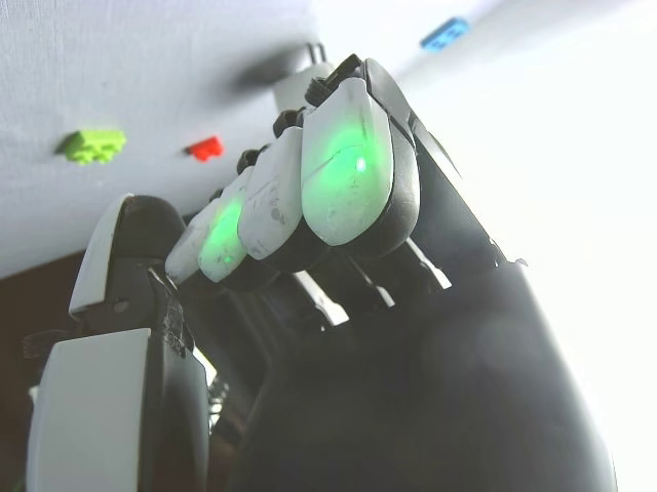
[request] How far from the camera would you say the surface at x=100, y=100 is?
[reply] About 228 mm from the camera.
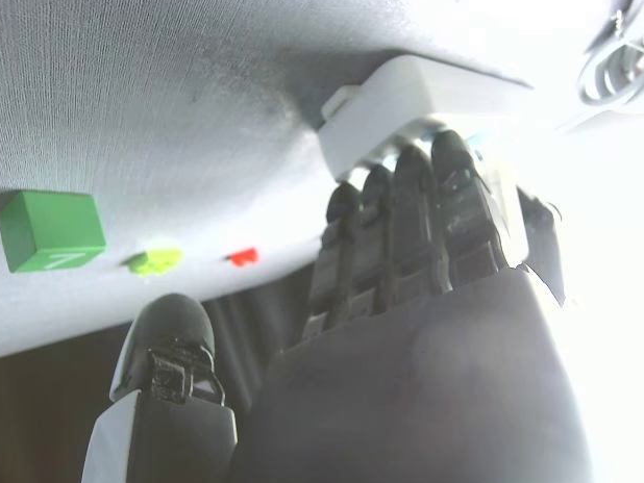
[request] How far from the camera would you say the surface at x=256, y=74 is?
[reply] About 143 mm from the camera.
